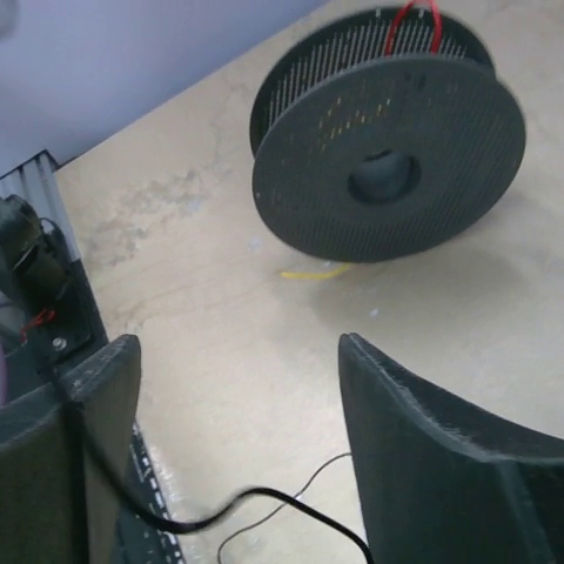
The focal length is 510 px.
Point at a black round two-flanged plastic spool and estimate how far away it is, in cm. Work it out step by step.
Location: (389, 132)
Opposite edges: (256, 207), (494, 71)
Size in the image = √((494 - 256)² + (207 - 71)²) = 274 px
Real size ≈ 18.2 cm
Distance = focal length × real size / size in the image = 510 × 18.2 / 274 = 33.9 cm
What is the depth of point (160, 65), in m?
0.76
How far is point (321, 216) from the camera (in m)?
0.41
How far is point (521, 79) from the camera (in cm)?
53.0
